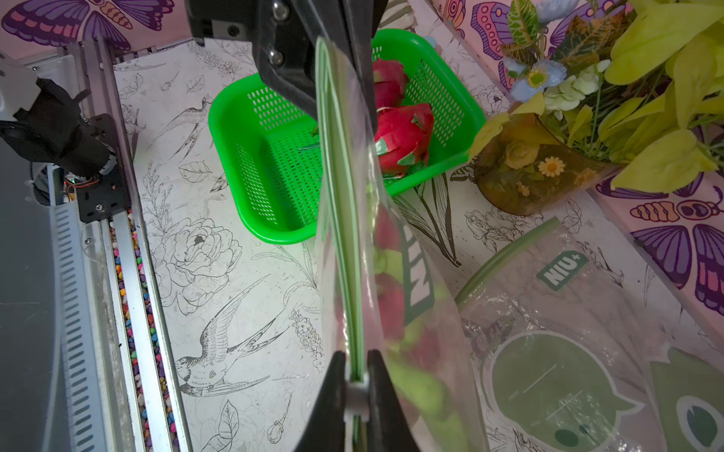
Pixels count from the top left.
> What distance is the spot at (465, 127) from the camera at?
Roughly 399 mm
> What distance is the spot at (292, 314) from the camera at?
Roughly 376 mm
> What distance is the spot at (57, 52) from the camera at?
Roughly 539 mm
> What distance is the spot at (169, 100) from the camera at?
Roughly 506 mm
> What distance is the spot at (236, 109) from the camera at?
Roughly 401 mm
> What distance is the spot at (338, 435) from the camera at?
Roughly 61 mm
